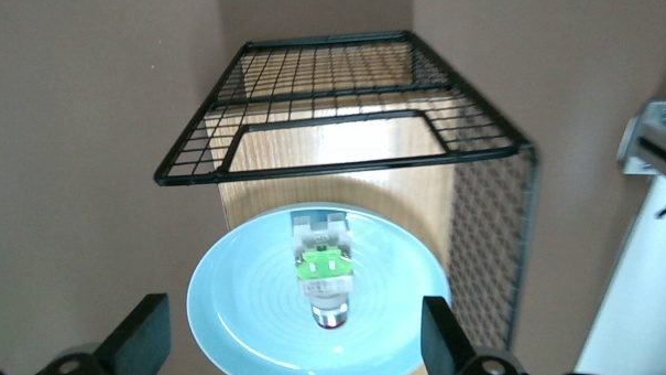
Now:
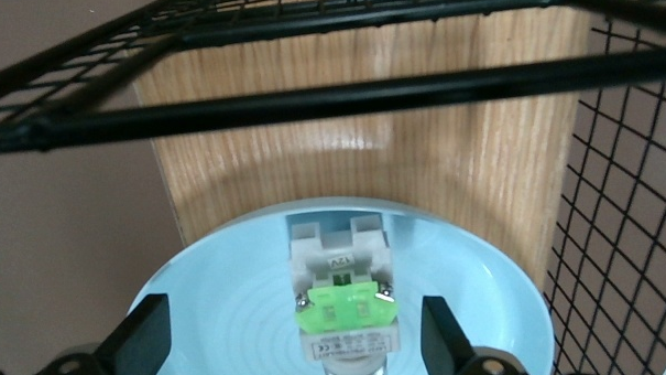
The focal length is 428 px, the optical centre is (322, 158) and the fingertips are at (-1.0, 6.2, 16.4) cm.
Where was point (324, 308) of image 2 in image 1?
[311, 264]
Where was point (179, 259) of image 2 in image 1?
[226, 238]
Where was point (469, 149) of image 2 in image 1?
[398, 177]
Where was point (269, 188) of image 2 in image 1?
[281, 195]
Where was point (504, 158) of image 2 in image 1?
[418, 182]
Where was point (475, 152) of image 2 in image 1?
[401, 178]
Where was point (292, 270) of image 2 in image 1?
[293, 243]
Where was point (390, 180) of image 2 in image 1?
[351, 193]
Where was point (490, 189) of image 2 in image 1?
[410, 199]
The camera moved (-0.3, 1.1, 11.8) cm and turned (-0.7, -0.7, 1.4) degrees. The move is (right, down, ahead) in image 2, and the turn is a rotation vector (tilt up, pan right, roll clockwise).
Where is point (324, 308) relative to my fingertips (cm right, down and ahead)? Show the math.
In image 1: (311, 264)
Lens distortion: small
With the camera's turn undone = (311, 264) rotated by (0.7, 0.7, -1.4) degrees = (319, 259)
Disparity in y = 259 - 308 = -49 px
Pixels from centre = 259 - 158 = 101 px
Depth = (focal length · move down - pixels from centre · move ahead) / disparity = (428 · 1.1 - 101 · 11.8) / (-49) = (470.8 - 1191.8) / (-49) = -721 / (-49) = 14.7 cm
Right of the camera = (x - centre x) · depth / focal length = (324 - 322) · 14.7 / 428 = 0.1 cm
Down from the camera = (y - centre y) · depth / focal length = (308 - 158) · 14.7 / 428 = 5.2 cm
From the fingertips = (right, down, depth) - fingertips = (0.1, 5.2, 14.7) - (-1.0, 6.2, 16.4) = (1.1, -1.0, -1.7) cm
Between the fingers? maybe
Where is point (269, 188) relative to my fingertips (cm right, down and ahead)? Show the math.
In image 1: (281, 195)
Lens distortion: small
With the camera's turn undone = (281, 195) rotated by (0.7, 0.7, -1.4) degrees = (287, 191)
Disparity in x = 287 - 269 = 18 px
Pixels from centre = 287 - 322 = -35 px
Depth = (focal length · move right - pixels from centre · move ahead) / disparity = (428 · (-0.3) - (-35) · 11.8) / 18 = (-128.4 - (-413)) / 18 = 284.6 / 18 = 15.8 cm
Right of the camera = (x - centre x) · depth / focal length = (269 - 322) · 15.8 / 428 = -2.0 cm
Down from the camera = (y - centre y) · depth / focal length = (188 - 158) · 15.8 / 428 = 1.1 cm
From the fingertips = (right, down, depth) - fingertips = (-2.0, 1.1, 15.8) - (-1.0, 6.2, 16.4) = (-1.0, -5.1, -0.6) cm
Between the fingers? no
